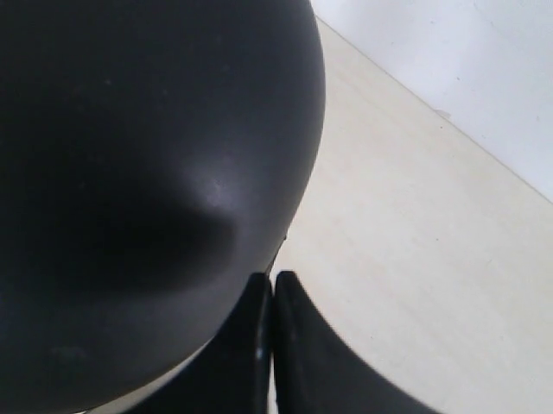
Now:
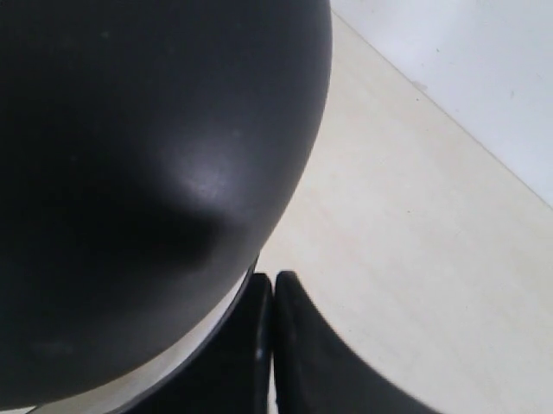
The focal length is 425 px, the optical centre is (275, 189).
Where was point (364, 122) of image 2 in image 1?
[388, 151]
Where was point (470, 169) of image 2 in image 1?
[500, 195]
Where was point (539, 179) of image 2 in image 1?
out of view
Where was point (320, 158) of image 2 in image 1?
[344, 187]
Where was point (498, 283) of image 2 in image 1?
[536, 312]
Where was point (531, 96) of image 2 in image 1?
out of view
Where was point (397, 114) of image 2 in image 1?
[421, 142]
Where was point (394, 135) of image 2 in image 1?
[419, 163]
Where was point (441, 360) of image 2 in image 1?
[478, 394]
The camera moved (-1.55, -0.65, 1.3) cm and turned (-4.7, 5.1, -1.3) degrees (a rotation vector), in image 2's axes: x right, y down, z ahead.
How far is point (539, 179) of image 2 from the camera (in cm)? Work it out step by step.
Same point in image 1: out of view, so can't triangulate
Estimated depth ≈ 55.5 cm
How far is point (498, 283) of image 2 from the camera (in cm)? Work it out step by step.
Same point in image 1: (536, 312)
Lens distortion: small
With the camera's turn undone = (536, 312) rotated by (4.7, -5.1, 1.3) degrees = (480, 275)
Disparity in x = 480 - 498 = -18 px
Pixels from centre = 480 - 275 = 205 px
Depth = (focal length * move right - pixels from centre * move ahead) / disparity = (425 * (-1.55) - 205 * 1.3) / (-18) = (-658.75 - 266.5) / (-18) = -925.25 / (-18) = 51.4 cm
